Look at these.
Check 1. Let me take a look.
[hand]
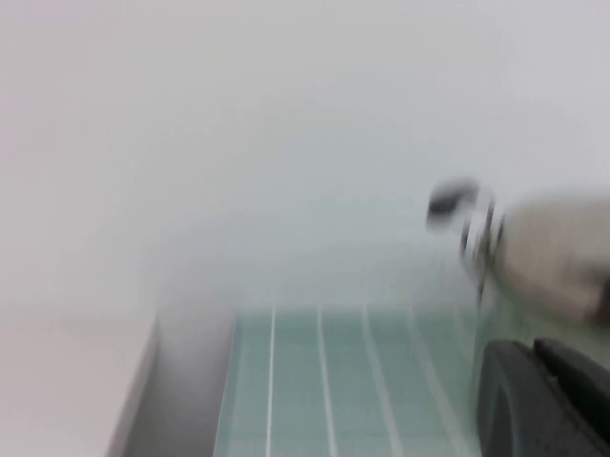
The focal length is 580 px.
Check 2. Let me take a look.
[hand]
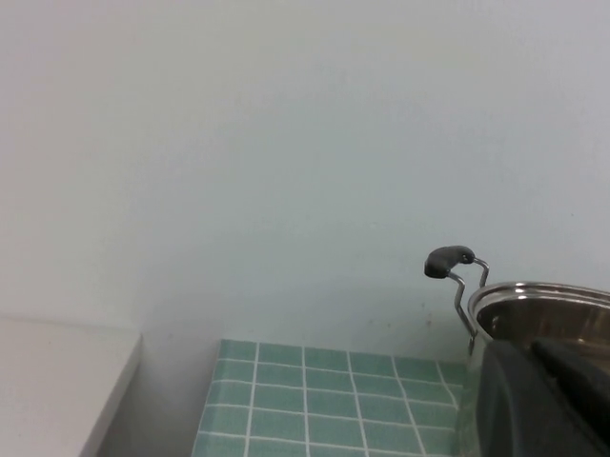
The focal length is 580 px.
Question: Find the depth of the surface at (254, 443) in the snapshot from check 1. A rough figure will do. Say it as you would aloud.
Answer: Seventeen inches

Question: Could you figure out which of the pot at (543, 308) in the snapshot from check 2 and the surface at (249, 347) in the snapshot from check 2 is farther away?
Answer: The surface at (249, 347) in the snapshot from check 2

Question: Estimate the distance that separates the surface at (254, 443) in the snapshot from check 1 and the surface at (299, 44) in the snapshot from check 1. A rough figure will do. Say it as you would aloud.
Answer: Thirteen inches

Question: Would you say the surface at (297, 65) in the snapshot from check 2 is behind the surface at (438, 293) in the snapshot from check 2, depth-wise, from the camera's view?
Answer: Nope

